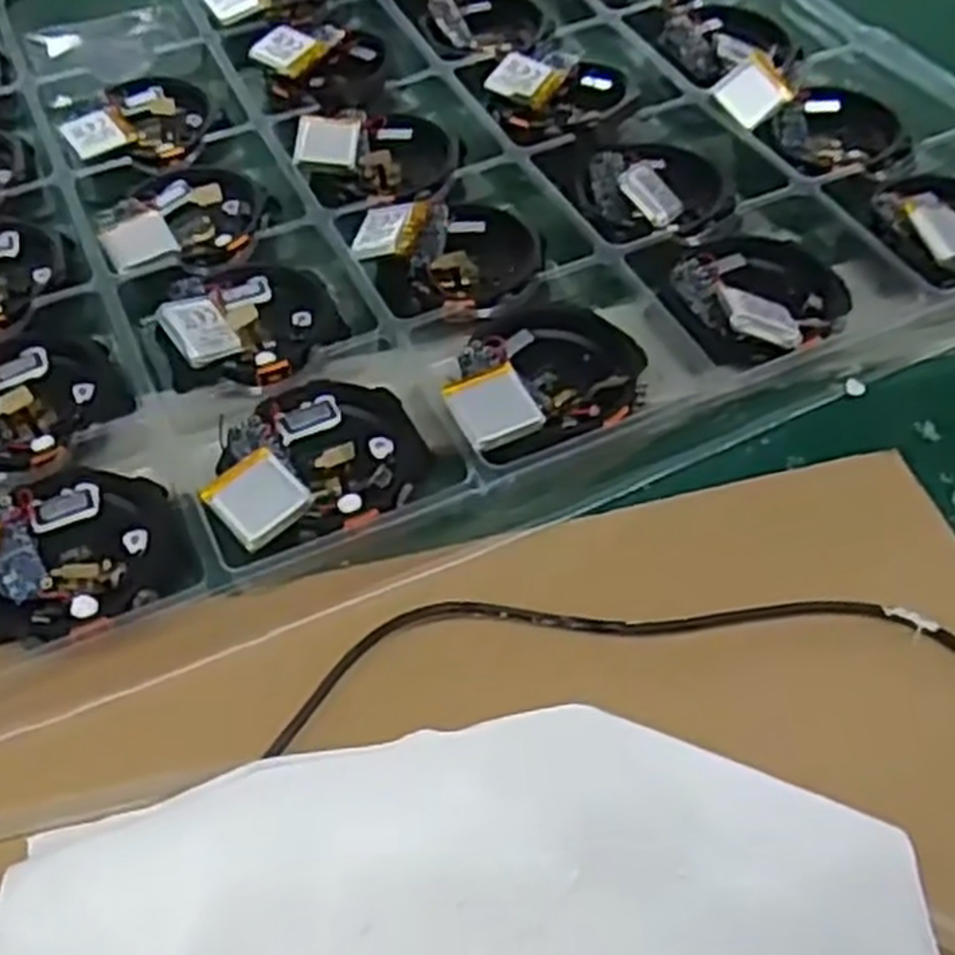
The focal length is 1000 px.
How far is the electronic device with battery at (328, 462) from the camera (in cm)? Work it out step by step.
Endpoints: (203, 503), (411, 420)
True size ~ 6.0 cm
Size in the image = sqrt((411 - 203)**2 + (503 - 420)**2) = 224 px
Distance from the camera = focal length * true size / size in the image = 1000 * 6.0 / 224 = 26.8 cm
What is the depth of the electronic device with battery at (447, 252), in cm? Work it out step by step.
Endpoints: (359, 259), (540, 240)
True size ~ 5.7 cm
Size in the image = sqrt((540 - 359)**2 + (259 - 240)**2) = 182 px
Distance from the camera = focal length * true size / size in the image = 1000 * 5.7 / 182 = 31.3 cm
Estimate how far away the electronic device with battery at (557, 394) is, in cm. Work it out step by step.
Endpoints: (449, 413), (637, 342)
True size ~ 5.7 cm
Size in the image = sqrt((637 - 449)**2 + (413 - 342)**2) = 201 px
Distance from the camera = focal length * true size / size in the image = 1000 * 5.7 / 201 = 28.4 cm
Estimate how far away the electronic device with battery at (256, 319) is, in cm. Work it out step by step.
Endpoints: (162, 346), (337, 307)
True size ~ 5.3 cm
Size in the image = sqrt((337 - 162)**2 + (346 - 307)**2) = 179 px
Distance from the camera = focal length * true size / size in the image = 1000 * 5.3 / 179 = 29.6 cm
